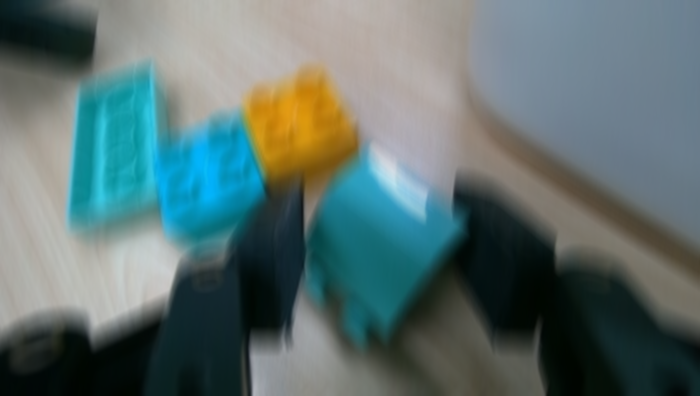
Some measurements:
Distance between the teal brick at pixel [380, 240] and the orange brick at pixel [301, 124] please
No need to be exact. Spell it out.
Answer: two inches
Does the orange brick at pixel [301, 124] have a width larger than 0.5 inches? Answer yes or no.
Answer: yes
